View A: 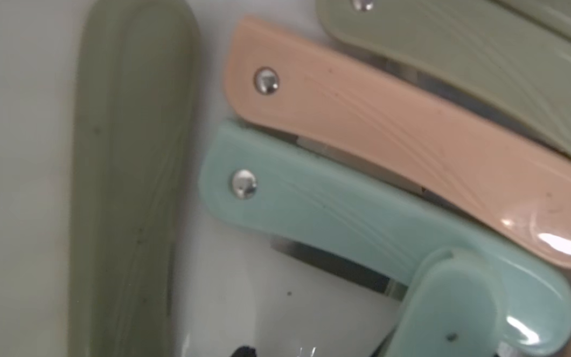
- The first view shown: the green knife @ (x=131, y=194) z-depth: 9 centimetres
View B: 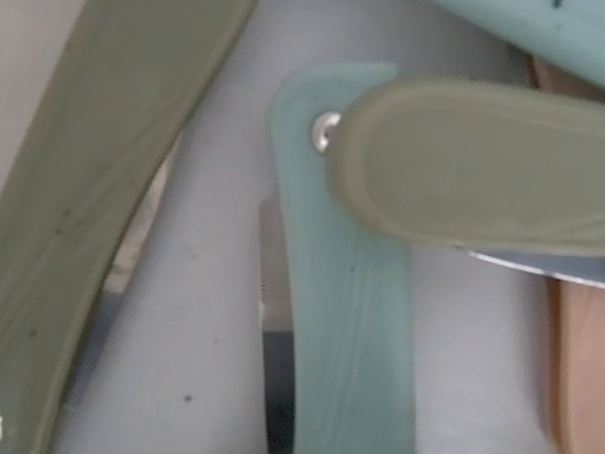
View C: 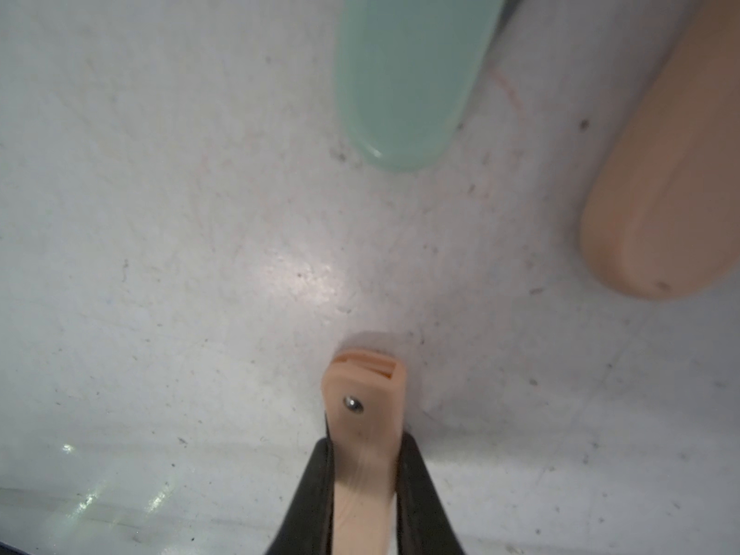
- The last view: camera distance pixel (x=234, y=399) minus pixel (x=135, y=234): 2 centimetres
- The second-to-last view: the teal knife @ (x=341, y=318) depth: 8 centimetres
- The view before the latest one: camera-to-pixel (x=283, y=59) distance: 9 centimetres
